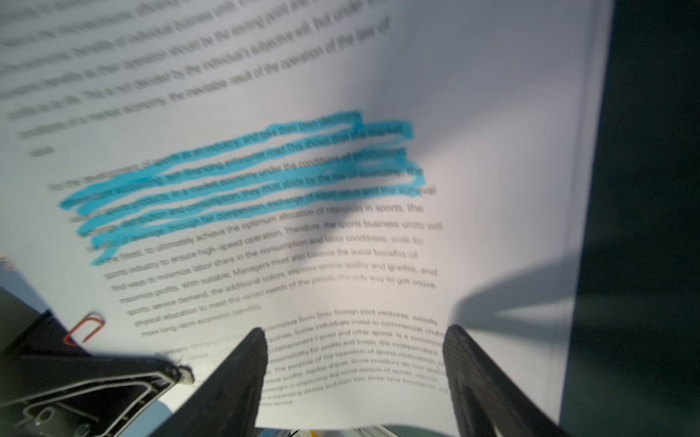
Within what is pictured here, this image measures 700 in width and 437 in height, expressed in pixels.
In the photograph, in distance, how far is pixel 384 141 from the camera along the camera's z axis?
3.17 inches

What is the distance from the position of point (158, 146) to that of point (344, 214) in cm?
7.2

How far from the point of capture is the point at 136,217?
0.331 feet

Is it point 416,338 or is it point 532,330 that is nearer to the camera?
point 532,330

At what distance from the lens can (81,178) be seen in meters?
0.094

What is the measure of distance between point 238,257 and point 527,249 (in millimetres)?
108

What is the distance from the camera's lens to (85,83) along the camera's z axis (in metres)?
0.080

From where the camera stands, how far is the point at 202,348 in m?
0.129

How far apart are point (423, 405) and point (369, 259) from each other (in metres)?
0.091

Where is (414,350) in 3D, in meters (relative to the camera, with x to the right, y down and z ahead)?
(0.031, 0.066, 0.117)

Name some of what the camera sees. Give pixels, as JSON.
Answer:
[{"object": "red bent-wire paperclip", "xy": [85, 328]}]

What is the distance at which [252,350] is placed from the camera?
0.081m

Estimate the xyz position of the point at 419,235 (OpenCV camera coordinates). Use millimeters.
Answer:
(26, 11, 92)

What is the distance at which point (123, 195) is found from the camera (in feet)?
0.318

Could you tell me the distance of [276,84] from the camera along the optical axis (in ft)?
0.254

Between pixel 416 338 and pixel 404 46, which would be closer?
pixel 404 46

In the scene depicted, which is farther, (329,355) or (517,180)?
(329,355)

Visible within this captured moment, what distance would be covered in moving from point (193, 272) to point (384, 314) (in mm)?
89
